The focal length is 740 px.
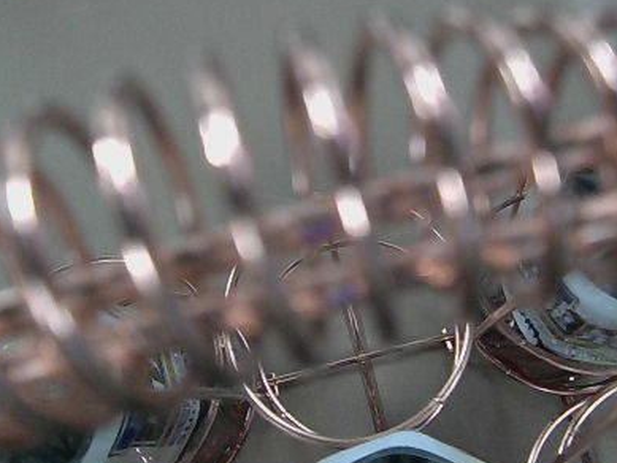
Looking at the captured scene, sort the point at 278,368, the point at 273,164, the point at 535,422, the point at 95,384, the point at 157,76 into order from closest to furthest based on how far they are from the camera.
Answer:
1. the point at 95,384
2. the point at 535,422
3. the point at 278,368
4. the point at 273,164
5. the point at 157,76

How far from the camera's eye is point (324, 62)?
1.371ft

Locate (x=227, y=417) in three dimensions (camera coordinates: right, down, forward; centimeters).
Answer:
(-3.5, 8.1, 32.8)

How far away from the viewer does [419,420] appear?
1.080ft

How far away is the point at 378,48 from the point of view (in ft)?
1.360

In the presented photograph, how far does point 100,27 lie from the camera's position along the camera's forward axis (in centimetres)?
44.4

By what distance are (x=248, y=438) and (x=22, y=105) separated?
232 mm

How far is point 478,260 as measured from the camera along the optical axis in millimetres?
112

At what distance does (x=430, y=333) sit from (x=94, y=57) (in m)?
0.253

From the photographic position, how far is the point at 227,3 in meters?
0.439

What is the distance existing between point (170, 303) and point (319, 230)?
0.104ft

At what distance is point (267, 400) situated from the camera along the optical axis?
0.359m

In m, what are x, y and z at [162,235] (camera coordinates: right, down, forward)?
(-0.077, 0.002, 0.396)

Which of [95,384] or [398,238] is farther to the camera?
[398,238]

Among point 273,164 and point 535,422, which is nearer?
point 535,422

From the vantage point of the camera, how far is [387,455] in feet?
0.608

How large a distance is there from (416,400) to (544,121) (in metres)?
0.231

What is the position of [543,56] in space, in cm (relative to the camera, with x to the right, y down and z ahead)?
(13.4, -10.0, 41.2)

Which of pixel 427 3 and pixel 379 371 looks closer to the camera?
pixel 379 371

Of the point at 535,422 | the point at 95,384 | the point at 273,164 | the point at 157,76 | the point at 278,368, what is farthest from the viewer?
the point at 157,76

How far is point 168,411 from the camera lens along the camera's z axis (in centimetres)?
24.7

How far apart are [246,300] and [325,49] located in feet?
1.049

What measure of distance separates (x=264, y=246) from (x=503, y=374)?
25.5 centimetres
